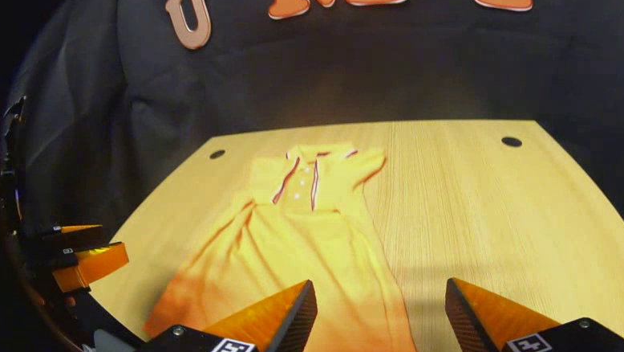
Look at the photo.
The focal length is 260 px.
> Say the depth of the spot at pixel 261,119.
I'd estimate 80.0 centimetres.
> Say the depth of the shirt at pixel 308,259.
I'd estimate 32.3 centimetres.
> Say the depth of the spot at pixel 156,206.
I'd estimate 55.9 centimetres.
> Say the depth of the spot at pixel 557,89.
I'd estimate 41.2 centimetres.
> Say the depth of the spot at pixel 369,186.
I'd estimate 43.4 centimetres.
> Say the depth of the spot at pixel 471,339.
I'd estimate 7.6 centimetres.
